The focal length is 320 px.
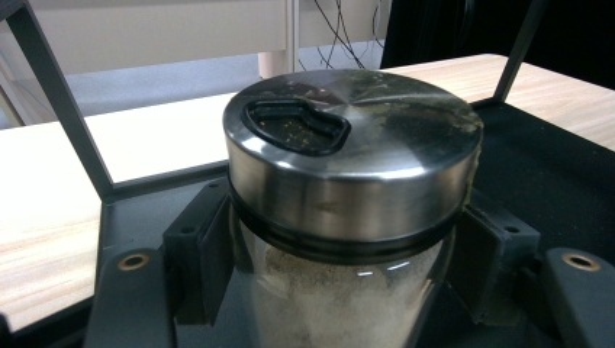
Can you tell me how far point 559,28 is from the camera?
2.840 feet

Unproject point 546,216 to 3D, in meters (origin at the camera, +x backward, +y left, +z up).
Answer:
(-0.269, -0.206, -0.037)

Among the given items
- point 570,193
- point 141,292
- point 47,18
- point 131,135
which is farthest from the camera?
point 47,18

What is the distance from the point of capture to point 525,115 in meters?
0.429

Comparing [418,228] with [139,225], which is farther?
[139,225]

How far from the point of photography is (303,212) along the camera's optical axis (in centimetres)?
6.4

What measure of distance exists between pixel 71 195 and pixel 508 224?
0.347m

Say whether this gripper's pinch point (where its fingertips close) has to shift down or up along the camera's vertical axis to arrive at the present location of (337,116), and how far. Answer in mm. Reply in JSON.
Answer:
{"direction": "up", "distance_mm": 21}

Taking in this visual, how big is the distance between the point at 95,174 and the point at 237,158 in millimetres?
275

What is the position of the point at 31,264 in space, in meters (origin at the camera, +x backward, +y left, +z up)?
(-0.229, 0.202, -0.066)

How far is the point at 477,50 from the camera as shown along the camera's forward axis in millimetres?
1123

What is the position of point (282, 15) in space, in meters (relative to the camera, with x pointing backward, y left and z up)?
(-1.855, 0.151, 0.942)

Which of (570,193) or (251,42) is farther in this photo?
(251,42)

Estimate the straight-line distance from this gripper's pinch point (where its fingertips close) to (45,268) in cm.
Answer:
23.7

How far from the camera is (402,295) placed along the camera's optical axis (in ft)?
0.244

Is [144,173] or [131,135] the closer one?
[144,173]

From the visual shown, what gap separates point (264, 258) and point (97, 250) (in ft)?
0.726

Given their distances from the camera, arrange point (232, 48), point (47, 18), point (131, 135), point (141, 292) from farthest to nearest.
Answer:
point (232, 48), point (47, 18), point (131, 135), point (141, 292)

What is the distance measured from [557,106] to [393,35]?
3.231 ft

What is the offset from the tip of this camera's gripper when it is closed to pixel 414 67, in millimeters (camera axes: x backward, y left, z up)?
(-505, -200, 218)

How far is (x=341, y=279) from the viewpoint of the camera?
0.070 m

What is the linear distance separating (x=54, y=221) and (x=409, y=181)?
1.032 feet

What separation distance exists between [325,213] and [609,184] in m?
0.382

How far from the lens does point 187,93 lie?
6.751 ft

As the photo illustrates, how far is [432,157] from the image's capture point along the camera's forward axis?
0.062 metres

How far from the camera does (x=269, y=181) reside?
0.211 ft

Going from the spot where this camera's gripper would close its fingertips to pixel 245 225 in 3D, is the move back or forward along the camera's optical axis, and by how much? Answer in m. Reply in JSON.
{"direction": "back", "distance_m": 0.038}
